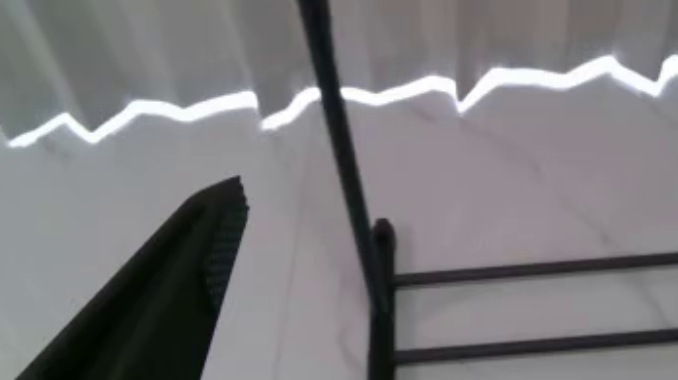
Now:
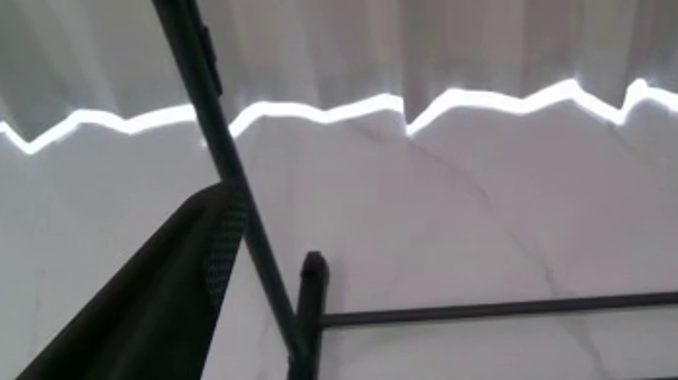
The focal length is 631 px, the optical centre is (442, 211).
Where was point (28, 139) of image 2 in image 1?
[90, 128]
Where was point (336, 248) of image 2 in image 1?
[402, 216]
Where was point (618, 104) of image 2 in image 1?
[654, 77]
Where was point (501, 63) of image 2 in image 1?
[545, 44]
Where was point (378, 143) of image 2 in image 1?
[430, 121]
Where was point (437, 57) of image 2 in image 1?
[485, 41]
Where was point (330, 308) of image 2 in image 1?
[400, 269]
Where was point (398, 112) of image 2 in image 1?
[447, 92]
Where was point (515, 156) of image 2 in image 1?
[561, 132]
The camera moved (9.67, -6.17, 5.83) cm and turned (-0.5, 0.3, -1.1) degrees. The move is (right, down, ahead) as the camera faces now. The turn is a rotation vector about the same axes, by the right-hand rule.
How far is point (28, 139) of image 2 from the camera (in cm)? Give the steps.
In image 1: (90, 128)
Lens distortion: too large to triangulate
Depth ≈ 130.6 cm
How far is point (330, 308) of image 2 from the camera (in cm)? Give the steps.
In image 1: (400, 269)
Lens distortion: small
With the camera's turn undone = (400, 269) rotated by (0.5, -0.3, 1.1) degrees = (396, 263)
Parallax in x = 396 - 330 = 66 px
Pixels from centre = 396 - 442 = -46 px
Depth = (focal length × move right - pixels from centre × move ahead) / parallax = (631 × 9.67 - (-46) × 5.83) / 66 = (6101.77 - (-268.18)) / 66 = 6369.95 / 66 = 96.5 cm
